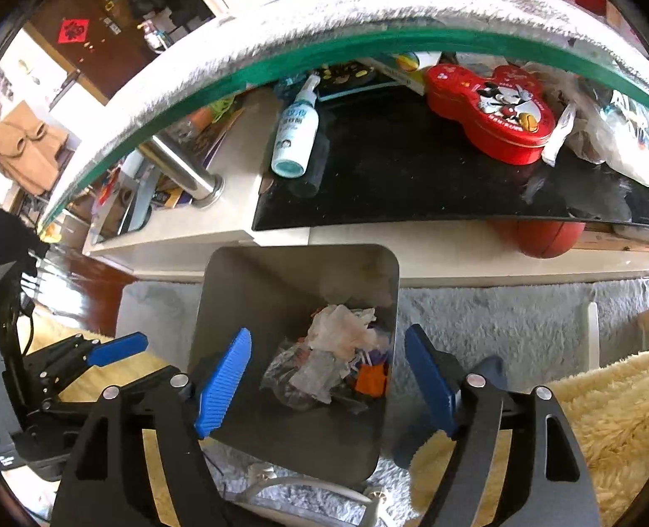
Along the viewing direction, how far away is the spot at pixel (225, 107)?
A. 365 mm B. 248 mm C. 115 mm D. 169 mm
A. 365 mm
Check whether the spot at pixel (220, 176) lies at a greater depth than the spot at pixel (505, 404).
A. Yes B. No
A. Yes
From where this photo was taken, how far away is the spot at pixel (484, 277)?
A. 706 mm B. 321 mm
B. 321 mm
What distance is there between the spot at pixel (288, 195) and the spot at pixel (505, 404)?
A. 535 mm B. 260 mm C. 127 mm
B. 260 mm
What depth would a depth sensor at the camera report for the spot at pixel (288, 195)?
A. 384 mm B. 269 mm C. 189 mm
B. 269 mm
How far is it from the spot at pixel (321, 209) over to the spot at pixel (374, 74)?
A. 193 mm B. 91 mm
A. 193 mm
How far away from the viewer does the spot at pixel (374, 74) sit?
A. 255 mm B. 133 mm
A. 255 mm
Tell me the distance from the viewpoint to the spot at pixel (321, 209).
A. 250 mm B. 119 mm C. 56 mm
A. 250 mm
